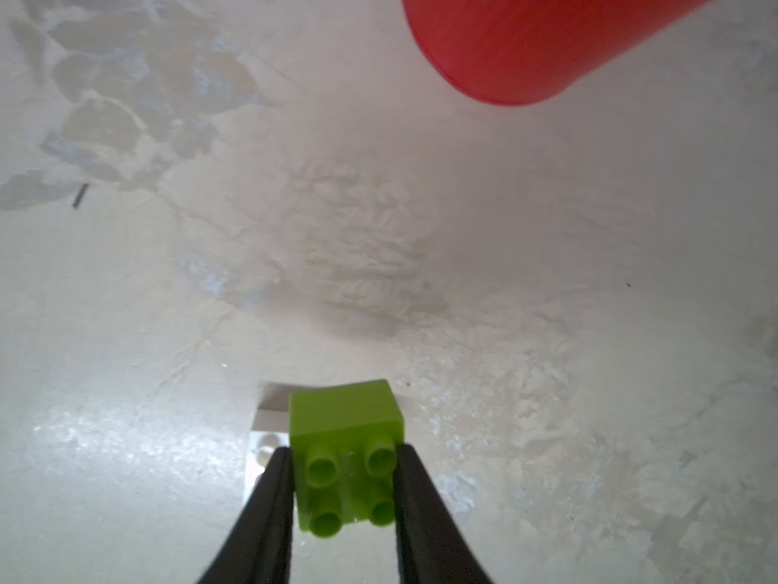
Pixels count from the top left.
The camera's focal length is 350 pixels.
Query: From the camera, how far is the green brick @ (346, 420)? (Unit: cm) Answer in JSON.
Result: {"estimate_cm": 9.1}
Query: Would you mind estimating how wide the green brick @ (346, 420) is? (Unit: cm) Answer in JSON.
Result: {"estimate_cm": 2.7}
